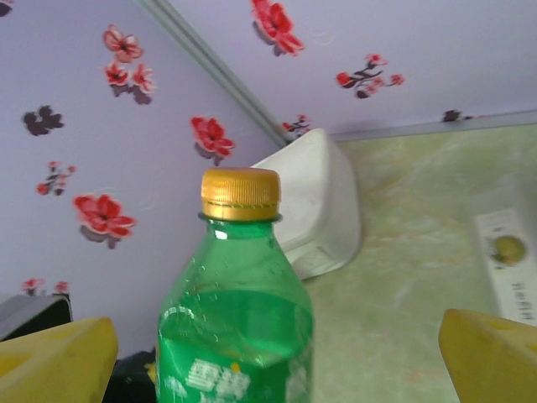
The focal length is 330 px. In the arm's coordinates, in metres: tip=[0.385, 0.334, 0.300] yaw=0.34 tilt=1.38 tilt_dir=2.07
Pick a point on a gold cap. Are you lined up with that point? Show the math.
Gold cap: at (241, 193)
Going straight down, the gripper lands: below the picture
Offset right in the picture ≈ 0.000 m
Offset up in the picture ≈ 0.045 m
Picture right, in the arm's axes = (cos(yaw), sin(yaw)) = (cos(0.34), sin(0.34)) = (0.943, 0.333)
Picture up, in the arm's axes = (-sin(yaw), cos(yaw)) = (-0.333, 0.943)
Move = offset right × picture right + offset up × picture up = 0.000 × (0.943, 0.333) + 0.045 × (-0.333, 0.943) = (-0.015, 0.042) m
Target = tip + move = (0.385, 0.334) + (-0.015, 0.042) = (0.370, 0.376) m
Distance to move = √((-0.015)² + 0.042²) = 0.045 m
Lined up (within 0.02 m)? 0.045 ≥ 0.02, so no
